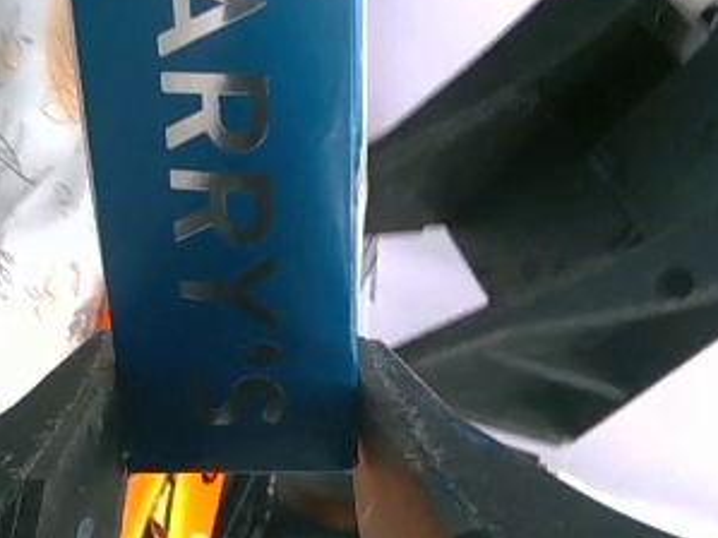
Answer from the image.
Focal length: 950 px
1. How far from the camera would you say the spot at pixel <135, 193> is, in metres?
0.114 m
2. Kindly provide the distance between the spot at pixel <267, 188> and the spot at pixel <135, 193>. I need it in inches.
0.6 in
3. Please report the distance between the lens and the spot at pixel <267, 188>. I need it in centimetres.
11.5 cm
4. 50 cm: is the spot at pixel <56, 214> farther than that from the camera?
No
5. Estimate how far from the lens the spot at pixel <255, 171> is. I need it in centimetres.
11.4 cm
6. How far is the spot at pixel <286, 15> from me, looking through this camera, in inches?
4.1 in
